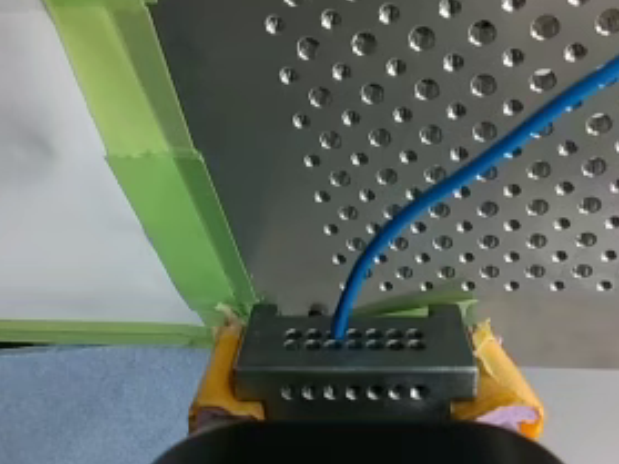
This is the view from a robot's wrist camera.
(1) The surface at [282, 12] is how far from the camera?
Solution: Approximately 23.7 cm.
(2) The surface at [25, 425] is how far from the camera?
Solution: Approximately 49.6 cm.
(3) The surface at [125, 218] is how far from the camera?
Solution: Approximately 33.3 cm.
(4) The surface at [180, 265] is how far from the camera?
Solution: Approximately 35.2 cm.
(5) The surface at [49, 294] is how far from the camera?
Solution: Approximately 39.7 cm.
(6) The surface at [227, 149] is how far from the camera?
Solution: Approximately 28.8 cm.
